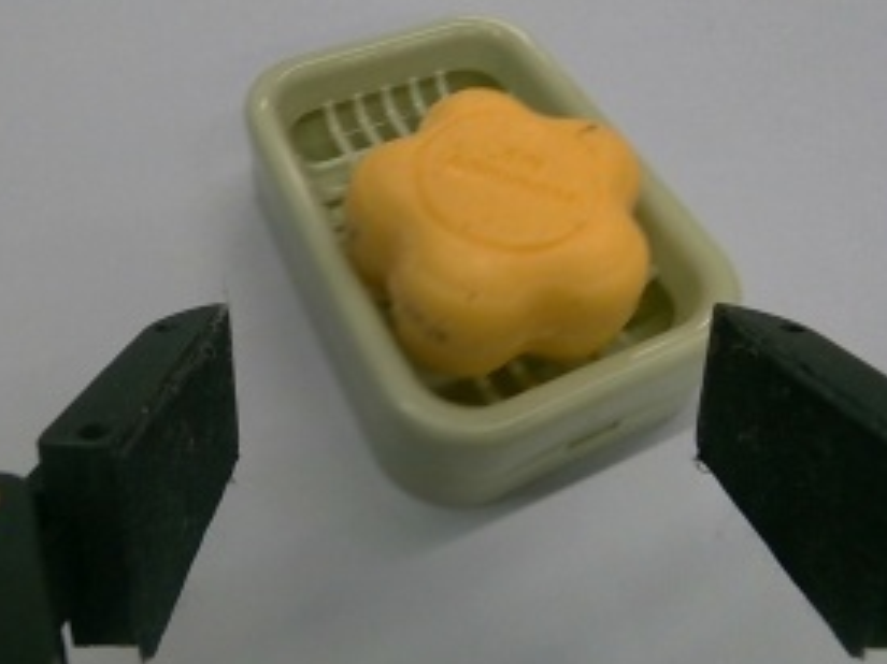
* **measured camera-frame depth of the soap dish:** 13.6 centimeters
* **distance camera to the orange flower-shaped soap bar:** 12.8 centimeters
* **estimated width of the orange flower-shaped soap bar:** 5.7 centimeters
